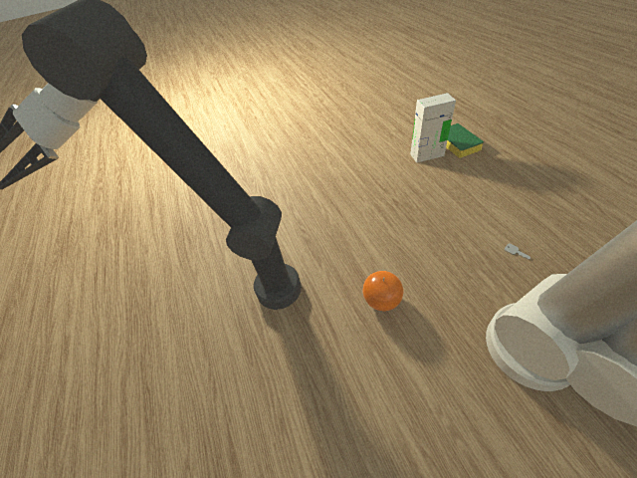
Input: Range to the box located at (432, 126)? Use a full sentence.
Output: Along the camera's viewing axis, the box located at (432, 126) is 83.6 cm out.
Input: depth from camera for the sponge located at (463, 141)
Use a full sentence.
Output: Along the camera's viewing axis, the sponge located at (463, 141) is 90.2 cm out.
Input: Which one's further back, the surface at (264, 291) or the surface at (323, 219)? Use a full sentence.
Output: Comparing the surface at (264, 291) with the surface at (323, 219), the object at greater depth is the surface at (323, 219).
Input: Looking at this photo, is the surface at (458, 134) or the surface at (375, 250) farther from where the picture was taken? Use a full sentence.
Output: Comparing how far the surface at (458, 134) and the surface at (375, 250) are from the camera, the farther is the surface at (458, 134).
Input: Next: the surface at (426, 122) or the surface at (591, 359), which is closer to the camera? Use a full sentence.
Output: Out of the surface at (426, 122) and the surface at (591, 359), closest to the camera is the surface at (591, 359).
